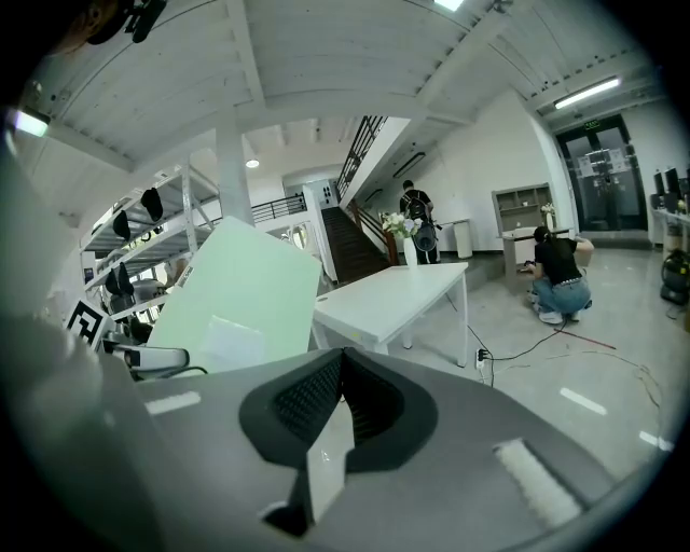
<question>Can you estimate how far the surface at (464, 168) is from the small pale label at (231, 340)? Use a full sentence.</question>
<answer>The vector from the small pale label at (231, 340) to the surface at (464, 168) has a length of 3.84 meters.</answer>
<question>Can you estimate how far the surface at (364, 260) is from the surface at (340, 225)? Use a full sentence.</question>
<answer>The vector from the surface at (340, 225) to the surface at (364, 260) has a length of 2.07 meters.</answer>
<question>Can you estimate how far the surface at (483, 204) is from the surface at (391, 242)? Use a full sentence.</question>
<answer>The vector from the surface at (391, 242) to the surface at (483, 204) has a length of 1.98 meters.</answer>
<question>Can you estimate how far the surface at (268, 129) is from the surface at (437, 178)? Use a full sentence.</question>
<answer>The vector from the surface at (437, 178) to the surface at (268, 129) has a length of 6.46 meters.</answer>
<question>Compute the depth of the small pale label at (231, 340) in camera coordinates. Use a full sentence.</question>
<answer>Along the camera's viewing axis, the small pale label at (231, 340) is 0.20 meters out.</answer>
<question>whats closer to the camera the surface at (364, 260) or the surface at (268, 129)
Use a full sentence.</question>
<answer>Between the surface at (268, 129) and the surface at (364, 260), the nearer to the camera turns out to be the surface at (364, 260).</answer>
